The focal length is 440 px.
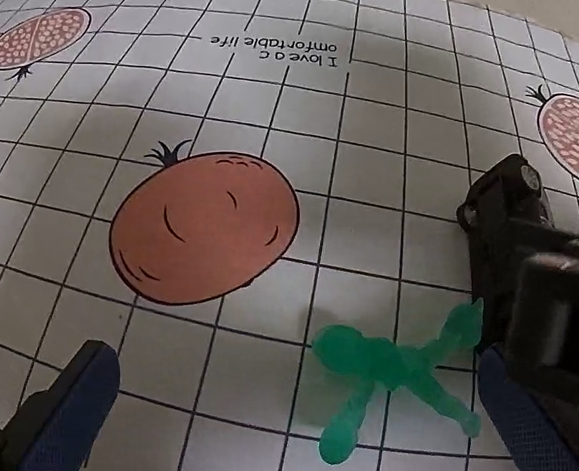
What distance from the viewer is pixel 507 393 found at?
0.088 metres

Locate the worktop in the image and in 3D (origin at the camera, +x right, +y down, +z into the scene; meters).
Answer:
(11, 231), at (-0.112, -0.001, 0.152)

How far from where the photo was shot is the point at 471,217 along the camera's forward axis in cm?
15.7

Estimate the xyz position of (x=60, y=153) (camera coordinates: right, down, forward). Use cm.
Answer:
(-10.0, -3.5, 17.2)

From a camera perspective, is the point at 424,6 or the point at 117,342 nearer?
the point at 117,342

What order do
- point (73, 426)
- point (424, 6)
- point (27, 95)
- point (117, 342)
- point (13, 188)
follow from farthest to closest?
point (424, 6) → point (27, 95) → point (13, 188) → point (117, 342) → point (73, 426)

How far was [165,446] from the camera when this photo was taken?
119mm

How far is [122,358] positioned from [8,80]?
0.173 metres

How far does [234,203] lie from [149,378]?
2.75 inches

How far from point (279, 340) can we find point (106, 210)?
0.269ft

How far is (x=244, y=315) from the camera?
141mm

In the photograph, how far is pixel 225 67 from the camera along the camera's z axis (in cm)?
20.2

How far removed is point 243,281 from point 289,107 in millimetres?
85

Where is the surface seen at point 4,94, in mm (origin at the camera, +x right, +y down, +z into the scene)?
(-153, -74, 192)

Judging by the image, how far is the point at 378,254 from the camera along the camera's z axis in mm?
155

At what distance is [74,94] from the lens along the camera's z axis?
7.51 inches

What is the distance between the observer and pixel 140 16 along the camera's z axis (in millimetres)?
225

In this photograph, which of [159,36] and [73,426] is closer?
[73,426]
